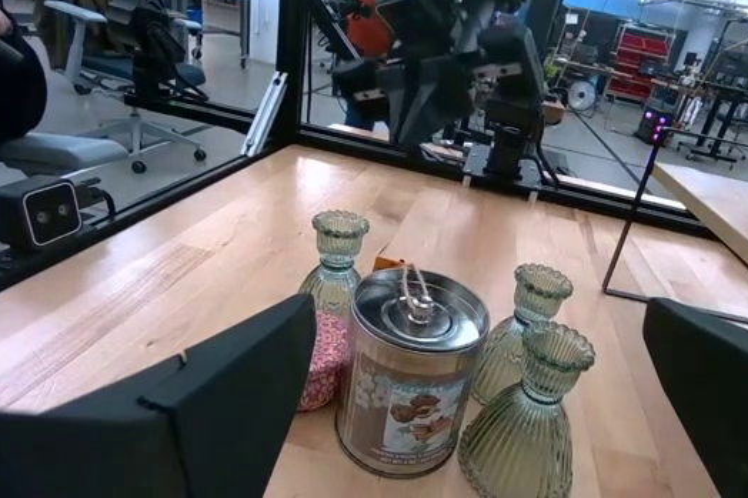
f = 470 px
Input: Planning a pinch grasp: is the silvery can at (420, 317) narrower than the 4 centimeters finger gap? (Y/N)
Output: N.
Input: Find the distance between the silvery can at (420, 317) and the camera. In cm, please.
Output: 23.1 centimeters.
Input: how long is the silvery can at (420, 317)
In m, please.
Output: 0.111 meters.
